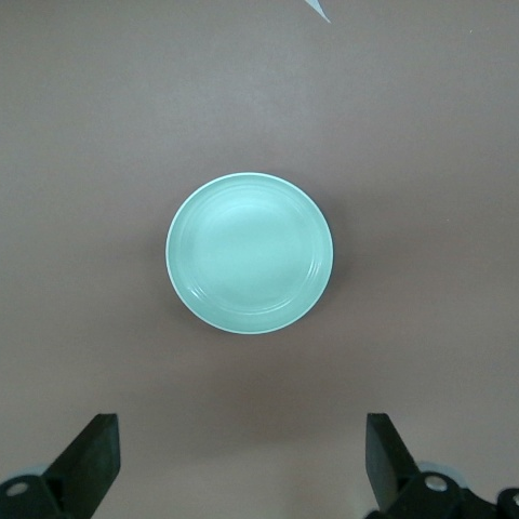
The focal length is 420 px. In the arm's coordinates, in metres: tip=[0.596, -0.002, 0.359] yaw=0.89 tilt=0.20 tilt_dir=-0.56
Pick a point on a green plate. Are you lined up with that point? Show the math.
Green plate: pixel (249, 242)
Spot straight below the gripper: (253, 230)
Gap right in the picture ≈ -0.007 m
Gap up in the picture ≈ -0.016 m
Picture right, in the arm's axes = (cos(yaw), sin(yaw)) = (cos(0.89), sin(0.89)) = (0.629, 0.777)
Picture up, in the arm's axes = (-sin(yaw), cos(yaw)) = (-0.777, 0.629)
Move = gap right × picture right + gap up × picture up = -0.007 × (0.629, 0.777) + (-0.016) × (-0.777, 0.629) = (0.008, -0.016) m
Target = tip + move = (0.596, -0.002) + (0.008, -0.016) = (0.604, -0.018) m
Distance to move = √(0.008² + (-0.016)²) = 0.018 m
Lined up (within 0.02 m)? 0.018 < 0.02, so yes
